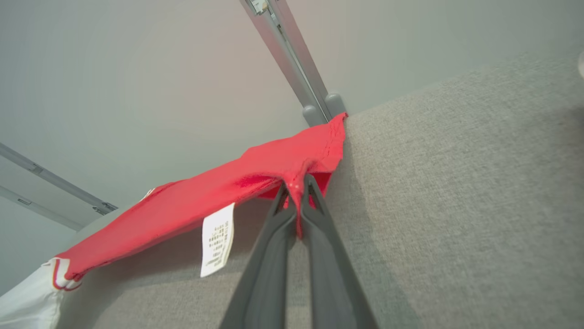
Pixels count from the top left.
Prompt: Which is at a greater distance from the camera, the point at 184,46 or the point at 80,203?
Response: the point at 80,203

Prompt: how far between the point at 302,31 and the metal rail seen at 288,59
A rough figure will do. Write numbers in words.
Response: sixty-four millimetres

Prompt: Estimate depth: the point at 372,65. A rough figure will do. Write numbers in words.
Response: five hundred six millimetres

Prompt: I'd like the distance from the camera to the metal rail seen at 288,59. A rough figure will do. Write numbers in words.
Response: five hundred six millimetres

